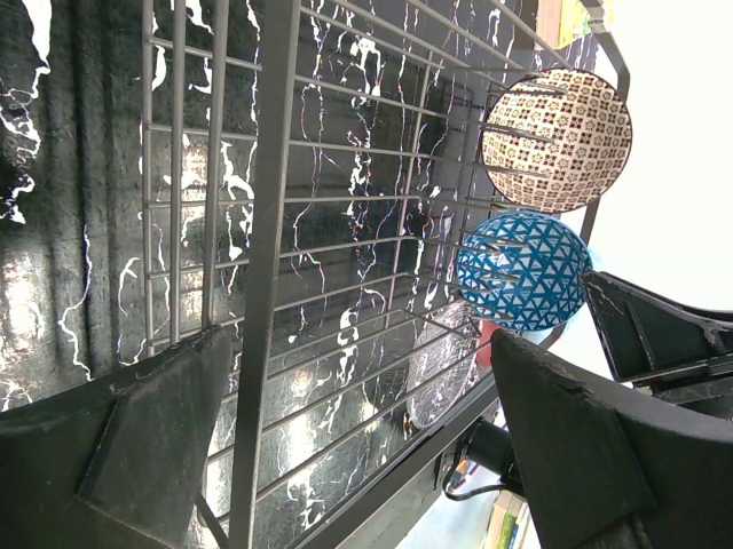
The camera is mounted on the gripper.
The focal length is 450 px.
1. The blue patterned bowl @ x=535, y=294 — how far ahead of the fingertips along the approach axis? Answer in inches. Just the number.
5.1
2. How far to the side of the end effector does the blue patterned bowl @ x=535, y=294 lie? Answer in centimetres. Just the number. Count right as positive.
+12.9
